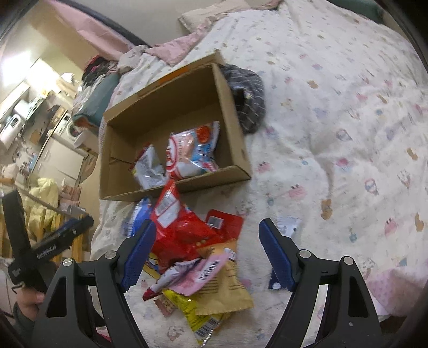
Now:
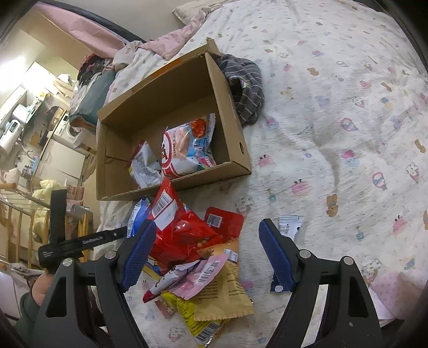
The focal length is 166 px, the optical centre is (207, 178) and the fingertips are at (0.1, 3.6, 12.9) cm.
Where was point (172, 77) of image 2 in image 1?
[180, 85]
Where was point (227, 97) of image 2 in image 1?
[231, 106]
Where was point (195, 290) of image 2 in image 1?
[195, 287]
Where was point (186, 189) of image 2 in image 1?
[188, 192]
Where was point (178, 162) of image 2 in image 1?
[183, 165]
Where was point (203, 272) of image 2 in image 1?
[204, 270]
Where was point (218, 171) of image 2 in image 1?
[221, 175]
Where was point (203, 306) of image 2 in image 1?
[204, 301]
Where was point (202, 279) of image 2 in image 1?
[203, 277]
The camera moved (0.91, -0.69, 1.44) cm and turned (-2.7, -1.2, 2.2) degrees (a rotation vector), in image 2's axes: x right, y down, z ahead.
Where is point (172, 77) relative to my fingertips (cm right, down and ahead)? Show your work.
Match in image 1: (180, 85)
Lens distortion: too large to triangulate
Depth ~ 23.9 cm
Right of the camera ~ -5.9 cm
Down from the camera ~ -17.1 cm
Offset = (right, down, depth) - fingertips = (-5.9, -17.1, 23.9) - (0.1, 3.6, 12.9) = (-6.0, -20.7, 11.0) cm
Between the fingers? no
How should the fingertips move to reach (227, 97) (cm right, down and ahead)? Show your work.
Match in image 1: (231, 106)
Lens distortion: small
With the camera's turn undone = (231, 106) rotated by (2.7, 1.2, -2.2) degrees = (232, 95)
Shift in x = 232 - 227 = 5 px, too small to triangulate
Depth ~ 22.4 cm
Right of the camera ~ 3.0 cm
Down from the camera ~ -12.1 cm
Offset = (right, down, depth) - fingertips = (3.0, -12.1, 22.4) - (0.1, 3.6, 12.9) = (2.9, -15.7, 9.5) cm
Between the fingers? no
